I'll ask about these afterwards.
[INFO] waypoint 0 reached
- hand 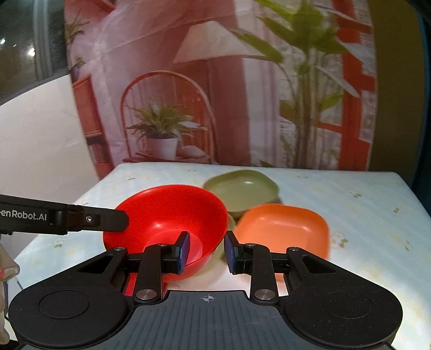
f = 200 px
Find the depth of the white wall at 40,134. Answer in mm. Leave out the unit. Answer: 784
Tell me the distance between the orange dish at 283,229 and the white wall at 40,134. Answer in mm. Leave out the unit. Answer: 1195
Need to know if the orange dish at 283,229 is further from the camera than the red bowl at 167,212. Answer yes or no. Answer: Yes
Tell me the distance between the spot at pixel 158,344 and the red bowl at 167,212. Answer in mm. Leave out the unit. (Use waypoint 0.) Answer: 156
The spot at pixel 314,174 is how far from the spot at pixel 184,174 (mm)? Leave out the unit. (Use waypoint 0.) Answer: 367
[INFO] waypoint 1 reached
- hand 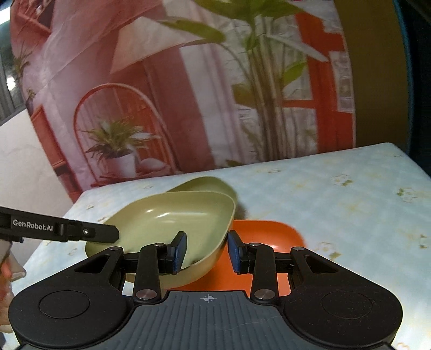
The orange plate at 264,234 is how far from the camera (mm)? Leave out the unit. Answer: 249
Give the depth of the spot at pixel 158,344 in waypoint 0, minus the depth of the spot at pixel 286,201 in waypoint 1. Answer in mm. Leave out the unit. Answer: -279
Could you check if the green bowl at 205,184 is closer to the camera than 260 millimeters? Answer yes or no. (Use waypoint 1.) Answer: No
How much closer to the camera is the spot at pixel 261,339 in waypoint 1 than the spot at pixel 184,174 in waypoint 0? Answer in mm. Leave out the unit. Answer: 544
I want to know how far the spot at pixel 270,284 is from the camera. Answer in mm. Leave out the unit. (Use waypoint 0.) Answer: 62
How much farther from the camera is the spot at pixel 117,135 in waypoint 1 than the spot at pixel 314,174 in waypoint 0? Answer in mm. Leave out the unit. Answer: 109
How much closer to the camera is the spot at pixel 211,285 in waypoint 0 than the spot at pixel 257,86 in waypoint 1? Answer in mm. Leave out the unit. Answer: 153
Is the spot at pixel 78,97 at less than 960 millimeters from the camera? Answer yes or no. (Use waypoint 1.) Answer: Yes
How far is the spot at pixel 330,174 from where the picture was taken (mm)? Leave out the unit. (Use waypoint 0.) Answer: 482
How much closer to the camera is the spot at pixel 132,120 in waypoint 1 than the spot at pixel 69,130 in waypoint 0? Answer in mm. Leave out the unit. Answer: 351
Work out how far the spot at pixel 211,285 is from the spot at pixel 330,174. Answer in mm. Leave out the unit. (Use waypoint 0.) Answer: 432
